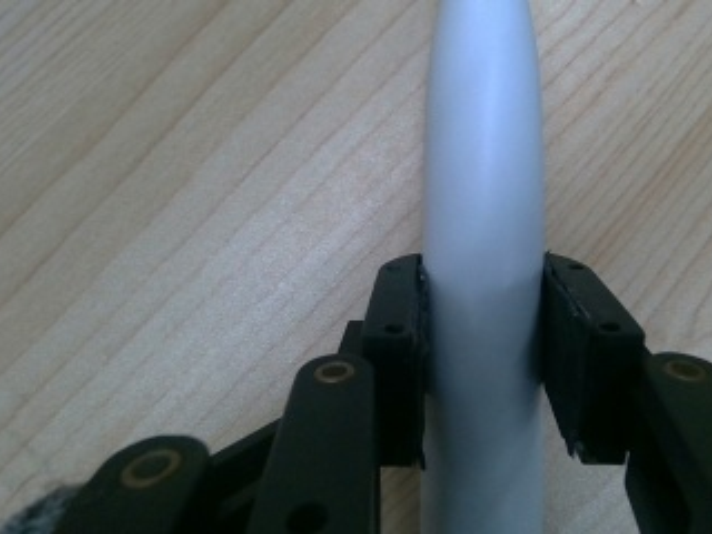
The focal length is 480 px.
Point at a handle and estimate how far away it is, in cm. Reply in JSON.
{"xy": [483, 167], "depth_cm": 8.4}
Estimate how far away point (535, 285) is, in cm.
8.9
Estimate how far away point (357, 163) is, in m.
0.112
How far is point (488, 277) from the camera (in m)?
0.085
